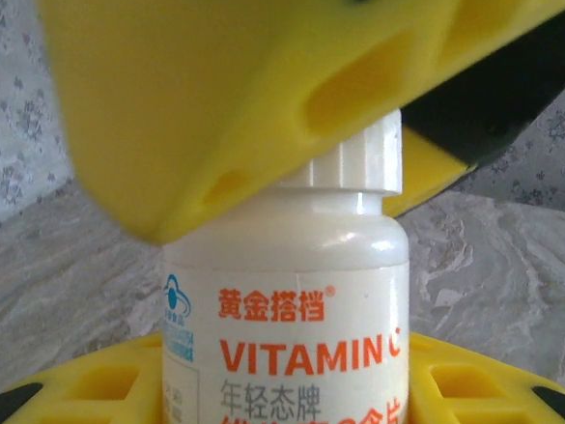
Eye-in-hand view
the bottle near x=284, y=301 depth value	2.0 inches
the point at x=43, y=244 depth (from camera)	16.8 inches
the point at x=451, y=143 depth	4.2 inches
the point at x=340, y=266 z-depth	2.0 inches
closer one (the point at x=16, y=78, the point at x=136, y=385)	the point at x=136, y=385
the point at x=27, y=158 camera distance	19.0 inches
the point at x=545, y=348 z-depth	13.2 inches
